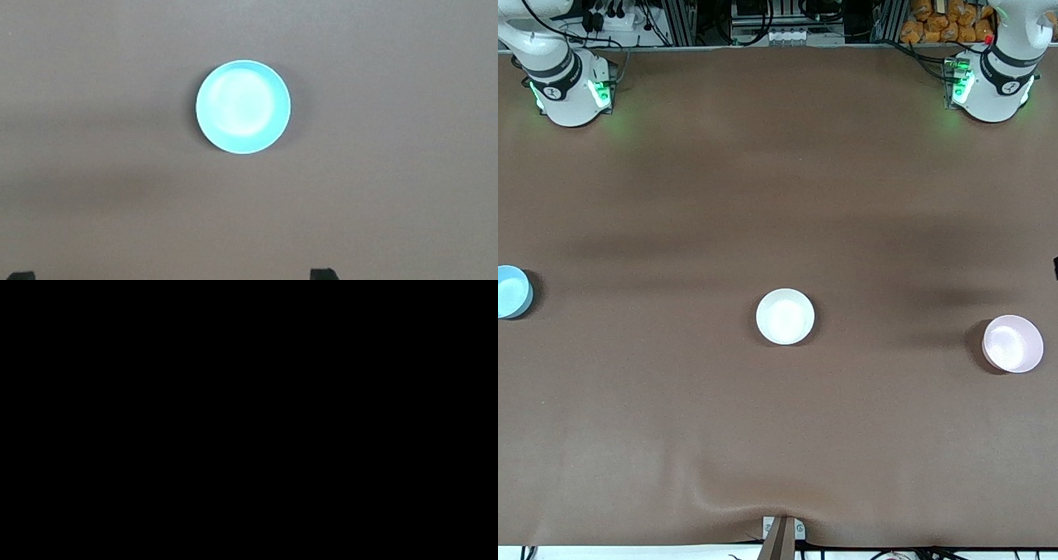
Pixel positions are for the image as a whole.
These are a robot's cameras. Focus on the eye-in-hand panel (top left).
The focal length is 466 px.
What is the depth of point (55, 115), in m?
0.629
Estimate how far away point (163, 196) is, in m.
0.647
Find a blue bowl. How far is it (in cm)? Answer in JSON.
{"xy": [243, 107], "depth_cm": 62.3}
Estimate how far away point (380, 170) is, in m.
0.646
